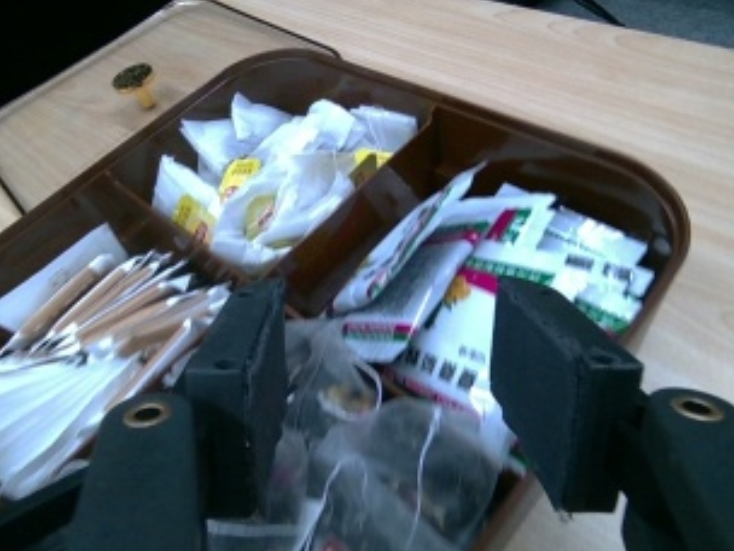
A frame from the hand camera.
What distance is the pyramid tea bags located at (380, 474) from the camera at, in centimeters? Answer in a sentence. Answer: That's 15.9 cm.
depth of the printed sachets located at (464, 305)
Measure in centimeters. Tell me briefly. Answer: 20.3 cm, roughly.
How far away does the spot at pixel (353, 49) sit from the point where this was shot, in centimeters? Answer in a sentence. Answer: The camera is 40.1 cm from the spot at pixel (353, 49).
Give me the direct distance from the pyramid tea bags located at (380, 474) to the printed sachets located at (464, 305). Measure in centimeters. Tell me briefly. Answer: Estimated: 7.3 cm.
